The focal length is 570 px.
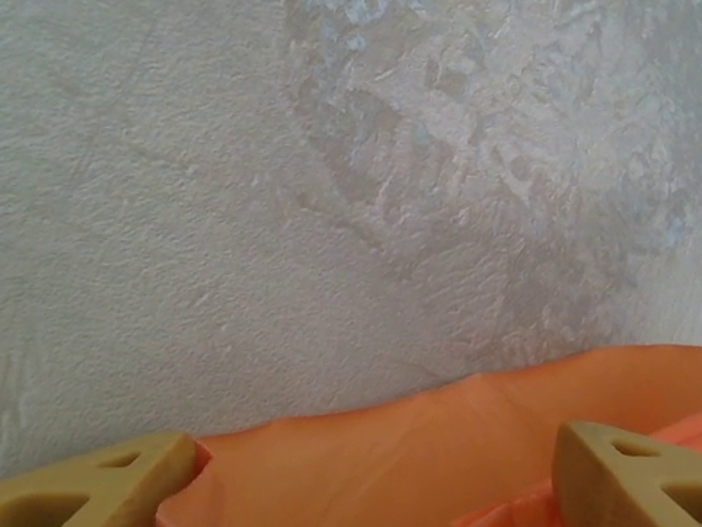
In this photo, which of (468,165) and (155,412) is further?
(468,165)

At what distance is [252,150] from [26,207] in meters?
0.040

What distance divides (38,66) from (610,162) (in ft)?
0.549

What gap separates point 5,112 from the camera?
8.6 cm

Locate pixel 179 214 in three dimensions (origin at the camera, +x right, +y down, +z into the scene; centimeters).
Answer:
(-3.0, -0.9, 10.1)

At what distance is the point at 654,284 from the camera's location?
201 mm

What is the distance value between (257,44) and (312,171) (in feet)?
0.089

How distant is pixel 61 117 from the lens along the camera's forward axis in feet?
0.297

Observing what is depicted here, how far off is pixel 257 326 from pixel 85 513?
0.154ft

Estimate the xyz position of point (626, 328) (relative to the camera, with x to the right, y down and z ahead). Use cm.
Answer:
(9.3, 2.2, 18.9)

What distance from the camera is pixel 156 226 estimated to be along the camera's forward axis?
0.325 ft

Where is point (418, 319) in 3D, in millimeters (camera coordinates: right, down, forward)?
(16, 13, 134)

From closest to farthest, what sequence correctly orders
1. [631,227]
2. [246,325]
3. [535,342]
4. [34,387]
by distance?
[34,387]
[246,325]
[535,342]
[631,227]

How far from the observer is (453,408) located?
0.418 feet

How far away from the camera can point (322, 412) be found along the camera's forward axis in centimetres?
11.8

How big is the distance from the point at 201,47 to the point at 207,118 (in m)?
0.013

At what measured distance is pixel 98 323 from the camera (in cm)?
9.3

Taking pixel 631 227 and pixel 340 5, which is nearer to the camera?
pixel 340 5

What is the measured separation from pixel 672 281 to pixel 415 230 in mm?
130

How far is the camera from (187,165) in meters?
0.102

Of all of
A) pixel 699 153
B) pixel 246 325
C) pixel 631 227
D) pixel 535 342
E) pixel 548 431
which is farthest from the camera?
pixel 699 153

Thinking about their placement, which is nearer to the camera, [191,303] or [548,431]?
[191,303]

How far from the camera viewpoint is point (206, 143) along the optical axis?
0.104 m
